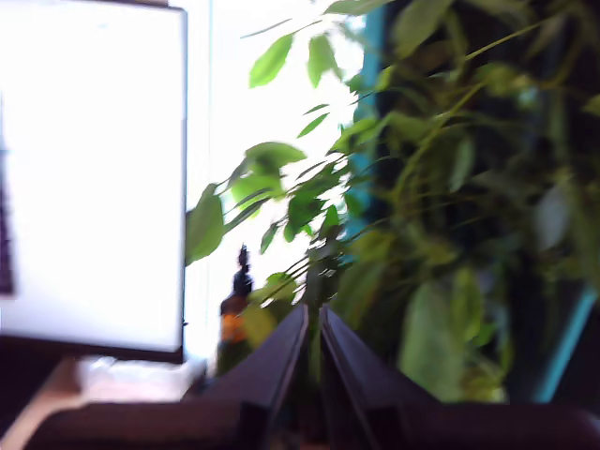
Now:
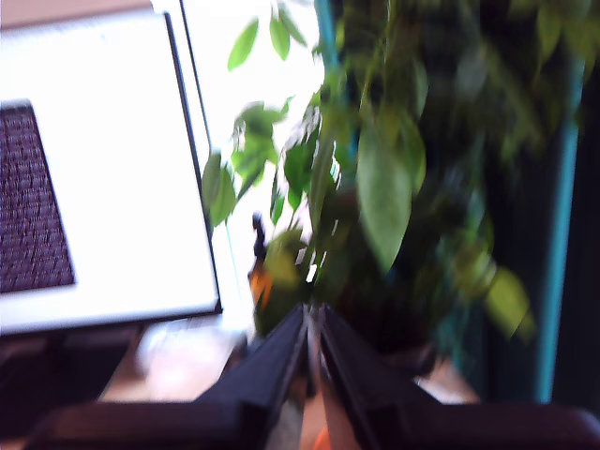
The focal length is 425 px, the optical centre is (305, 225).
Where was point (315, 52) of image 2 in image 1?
[351, 89]
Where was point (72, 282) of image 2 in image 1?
[10, 290]
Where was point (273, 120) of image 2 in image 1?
[286, 160]
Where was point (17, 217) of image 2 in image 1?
out of view
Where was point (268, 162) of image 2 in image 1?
[271, 199]
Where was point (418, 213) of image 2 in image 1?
hidden
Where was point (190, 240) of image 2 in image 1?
[161, 275]
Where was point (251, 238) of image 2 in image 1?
[231, 268]
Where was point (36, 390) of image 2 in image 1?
out of view
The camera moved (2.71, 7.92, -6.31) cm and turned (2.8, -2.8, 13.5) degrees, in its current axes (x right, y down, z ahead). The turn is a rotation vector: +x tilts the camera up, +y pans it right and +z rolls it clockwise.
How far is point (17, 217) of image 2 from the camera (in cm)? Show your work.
Match in image 1: out of view, so can't triangulate
Depth ~ 46.2 cm
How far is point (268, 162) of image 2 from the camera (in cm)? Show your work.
Match in image 1: (271, 199)
Lens distortion: small
With the camera's turn undone = (271, 199) rotated by (-2.8, 2.8, -13.5) degrees = (289, 226)
Disparity in y = 226 - 162 = 64 px
Pixels from centre = 226 - 225 = 1 px
Depth = (focal length * move down - pixels from centre * move ahead) / disparity = (425 * 7.92 - 1 * (-6.31)) / 64 = (3366 - (-6.31)) / 64 = 3372.31 / 64 = 52.7 cm
